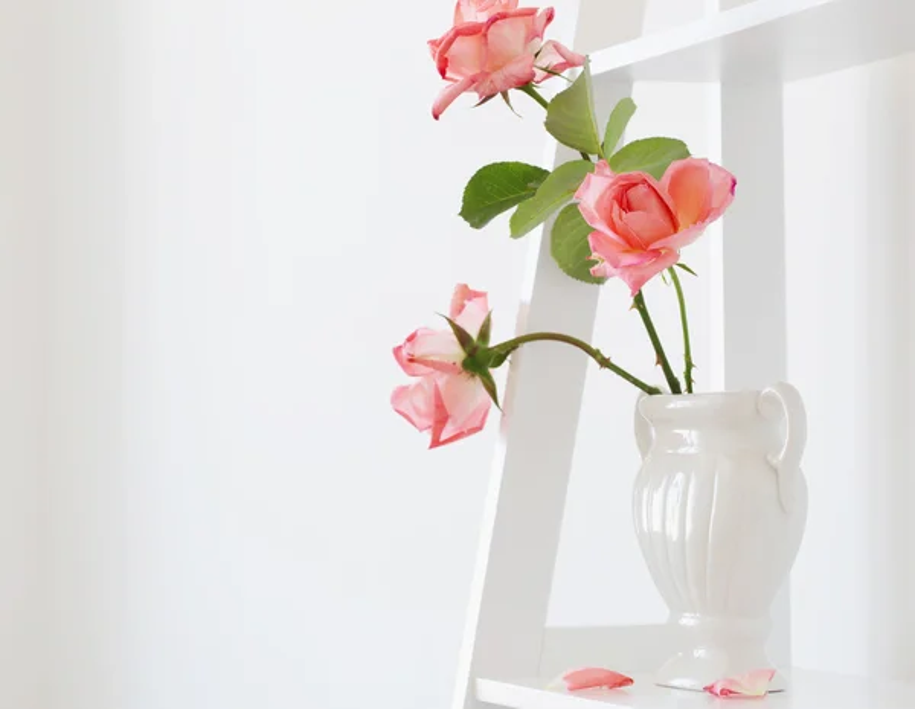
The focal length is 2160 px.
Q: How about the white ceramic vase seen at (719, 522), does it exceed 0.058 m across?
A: Yes.
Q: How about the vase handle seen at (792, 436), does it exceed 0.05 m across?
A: No.
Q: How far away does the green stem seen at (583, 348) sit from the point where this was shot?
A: 1.207 m.
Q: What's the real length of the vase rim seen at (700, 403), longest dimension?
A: 0.065 m.
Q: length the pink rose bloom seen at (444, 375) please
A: 0.090 m.
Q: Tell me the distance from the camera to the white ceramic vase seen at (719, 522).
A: 1.153 m.
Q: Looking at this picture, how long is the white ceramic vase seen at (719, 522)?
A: 0.155 m.
